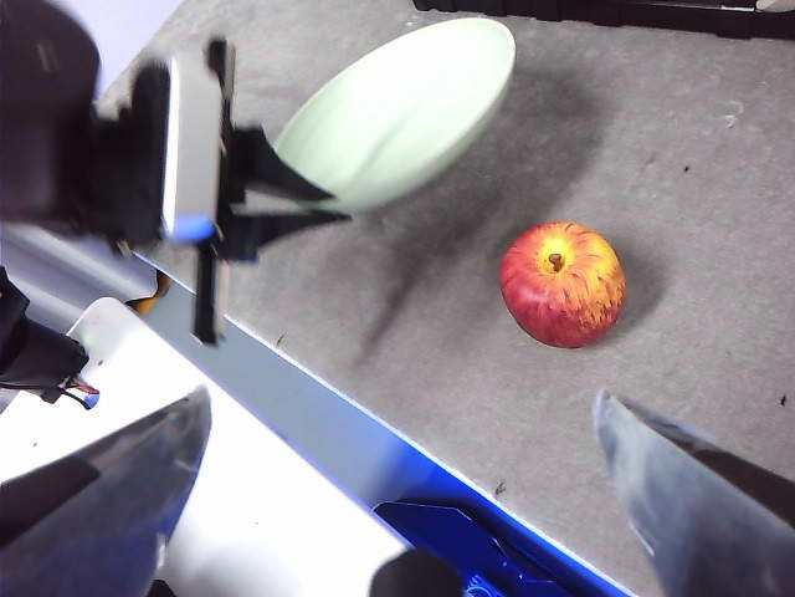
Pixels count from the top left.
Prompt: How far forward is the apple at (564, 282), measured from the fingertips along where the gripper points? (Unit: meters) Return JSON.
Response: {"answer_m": 0.175}

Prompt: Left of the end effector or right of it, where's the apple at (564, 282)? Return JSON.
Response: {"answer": "right"}

